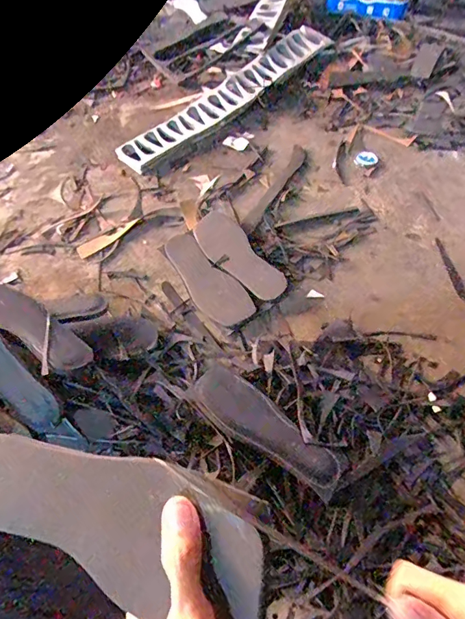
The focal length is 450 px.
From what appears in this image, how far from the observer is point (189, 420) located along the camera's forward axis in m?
0.642

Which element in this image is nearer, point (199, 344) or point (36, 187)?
point (199, 344)

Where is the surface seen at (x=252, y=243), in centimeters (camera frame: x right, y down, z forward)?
(3.8, -12.8, 86.5)

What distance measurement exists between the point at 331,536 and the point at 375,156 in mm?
779

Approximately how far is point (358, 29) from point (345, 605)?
1.343 m

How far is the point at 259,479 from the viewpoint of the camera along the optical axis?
1.974 feet

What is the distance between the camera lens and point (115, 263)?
86.7 cm

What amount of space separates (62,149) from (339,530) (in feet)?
3.205

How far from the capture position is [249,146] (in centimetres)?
104.4

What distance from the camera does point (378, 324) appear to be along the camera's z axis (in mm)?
781

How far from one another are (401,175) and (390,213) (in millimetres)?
117

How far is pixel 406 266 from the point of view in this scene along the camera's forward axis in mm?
847

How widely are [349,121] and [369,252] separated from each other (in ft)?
1.280

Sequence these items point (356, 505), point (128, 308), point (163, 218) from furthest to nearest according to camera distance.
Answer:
point (163, 218)
point (128, 308)
point (356, 505)

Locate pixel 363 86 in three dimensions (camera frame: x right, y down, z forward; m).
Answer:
(0.324, -0.552, 1.103)

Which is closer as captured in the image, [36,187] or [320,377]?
[320,377]

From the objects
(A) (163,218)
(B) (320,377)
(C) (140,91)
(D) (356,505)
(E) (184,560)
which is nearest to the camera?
(E) (184,560)

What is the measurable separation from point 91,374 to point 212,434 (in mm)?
200

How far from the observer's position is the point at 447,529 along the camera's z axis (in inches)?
23.32

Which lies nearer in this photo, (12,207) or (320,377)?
(320,377)

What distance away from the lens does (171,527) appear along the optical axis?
26.3cm

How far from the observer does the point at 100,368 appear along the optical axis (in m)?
0.674

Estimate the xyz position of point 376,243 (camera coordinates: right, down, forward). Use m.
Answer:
(0.281, -0.129, 0.871)
